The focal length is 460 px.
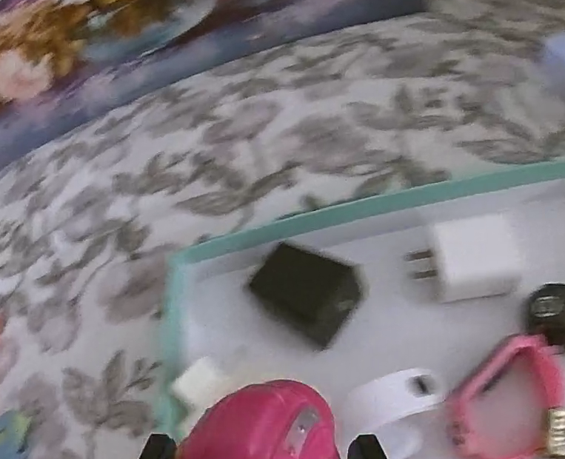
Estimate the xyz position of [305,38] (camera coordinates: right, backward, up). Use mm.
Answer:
(26, -456, 206)

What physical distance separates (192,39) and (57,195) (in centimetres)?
21.2

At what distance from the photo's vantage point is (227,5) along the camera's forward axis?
0.427 meters

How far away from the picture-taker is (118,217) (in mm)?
362

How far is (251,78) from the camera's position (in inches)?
17.06

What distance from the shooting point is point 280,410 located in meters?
0.097

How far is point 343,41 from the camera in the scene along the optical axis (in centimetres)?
43.3

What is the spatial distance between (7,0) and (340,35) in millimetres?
355

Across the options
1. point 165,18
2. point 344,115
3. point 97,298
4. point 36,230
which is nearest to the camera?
point 97,298

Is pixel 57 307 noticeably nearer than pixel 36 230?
Yes

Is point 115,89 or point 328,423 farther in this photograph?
point 115,89

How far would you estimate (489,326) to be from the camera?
21.8cm

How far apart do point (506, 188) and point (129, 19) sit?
0.389 meters

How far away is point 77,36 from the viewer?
0.429 meters

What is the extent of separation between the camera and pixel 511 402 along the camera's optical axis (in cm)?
19.0

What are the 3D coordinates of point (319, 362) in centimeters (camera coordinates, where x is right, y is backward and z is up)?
(2.0, -23.3, -7.0)

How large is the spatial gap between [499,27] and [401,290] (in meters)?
0.321

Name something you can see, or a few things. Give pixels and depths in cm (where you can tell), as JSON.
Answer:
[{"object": "white charger", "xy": [472, 256], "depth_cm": 21.7}, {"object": "black block", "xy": [309, 293], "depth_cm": 22.9}, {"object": "white band", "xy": [398, 404]}, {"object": "pink watch", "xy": [509, 404], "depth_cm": 18.9}]
